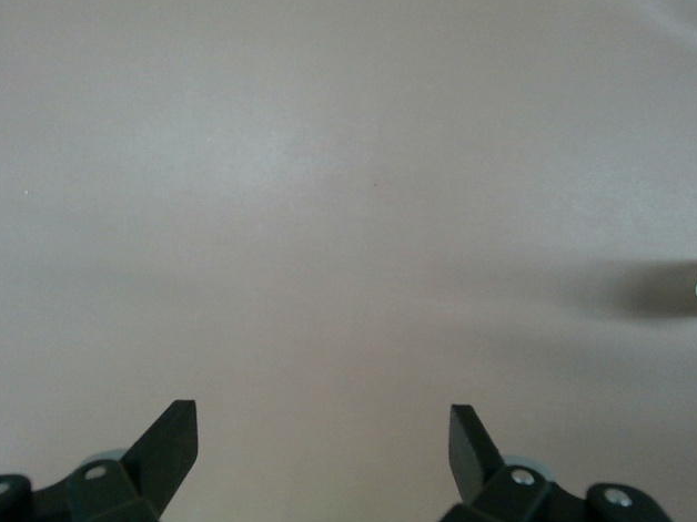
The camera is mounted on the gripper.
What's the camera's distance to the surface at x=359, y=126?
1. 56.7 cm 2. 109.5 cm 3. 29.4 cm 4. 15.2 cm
1
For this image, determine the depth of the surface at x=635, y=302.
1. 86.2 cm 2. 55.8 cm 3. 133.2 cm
2
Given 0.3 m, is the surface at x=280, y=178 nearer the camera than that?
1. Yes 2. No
2
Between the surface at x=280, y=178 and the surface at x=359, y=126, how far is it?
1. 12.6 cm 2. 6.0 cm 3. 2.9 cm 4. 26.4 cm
1
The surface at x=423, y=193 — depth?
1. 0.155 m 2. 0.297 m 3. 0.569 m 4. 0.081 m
3
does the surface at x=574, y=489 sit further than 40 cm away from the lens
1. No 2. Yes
2
